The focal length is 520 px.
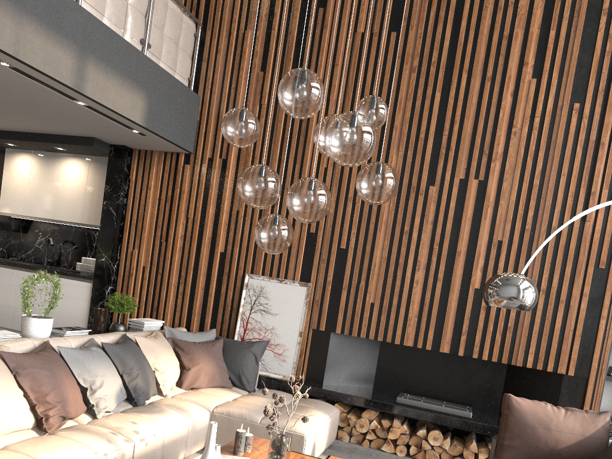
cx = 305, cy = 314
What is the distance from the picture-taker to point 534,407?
3.71 m

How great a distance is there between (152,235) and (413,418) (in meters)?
3.42

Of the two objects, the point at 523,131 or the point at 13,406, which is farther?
the point at 523,131

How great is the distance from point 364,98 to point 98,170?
4510mm

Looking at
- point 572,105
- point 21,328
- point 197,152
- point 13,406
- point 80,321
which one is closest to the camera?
point 13,406

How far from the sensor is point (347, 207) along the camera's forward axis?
5131 mm

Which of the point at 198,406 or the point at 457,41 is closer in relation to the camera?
the point at 198,406

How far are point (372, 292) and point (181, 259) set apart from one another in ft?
7.05

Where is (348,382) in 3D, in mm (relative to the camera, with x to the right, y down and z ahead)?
(436, 699, 5415)

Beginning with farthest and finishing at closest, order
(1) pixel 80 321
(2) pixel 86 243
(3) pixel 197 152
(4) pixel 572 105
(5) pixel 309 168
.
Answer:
(2) pixel 86 243, (1) pixel 80 321, (3) pixel 197 152, (5) pixel 309 168, (4) pixel 572 105

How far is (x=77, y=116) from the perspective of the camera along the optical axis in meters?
4.82

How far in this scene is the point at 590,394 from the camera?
4.51 m

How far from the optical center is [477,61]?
15.5ft

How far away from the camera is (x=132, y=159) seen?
5864 mm

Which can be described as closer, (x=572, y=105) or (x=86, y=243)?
(x=572, y=105)

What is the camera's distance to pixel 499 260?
4734mm

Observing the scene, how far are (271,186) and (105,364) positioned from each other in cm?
183

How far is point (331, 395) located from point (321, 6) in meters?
3.85

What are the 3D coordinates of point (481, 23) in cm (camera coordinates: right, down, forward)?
(158, -263, 472)

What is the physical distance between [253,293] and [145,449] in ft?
7.86

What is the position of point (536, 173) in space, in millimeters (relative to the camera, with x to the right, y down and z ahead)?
(2029, -1242, 4606)

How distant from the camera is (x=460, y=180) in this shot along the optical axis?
483cm

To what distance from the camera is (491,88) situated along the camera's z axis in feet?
15.5
